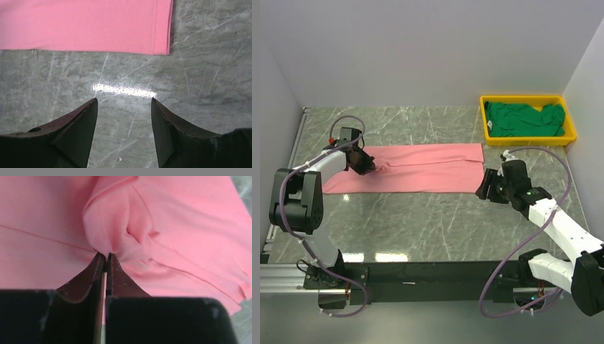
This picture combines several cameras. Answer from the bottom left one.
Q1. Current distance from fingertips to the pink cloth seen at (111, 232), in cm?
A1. 2.1 cm

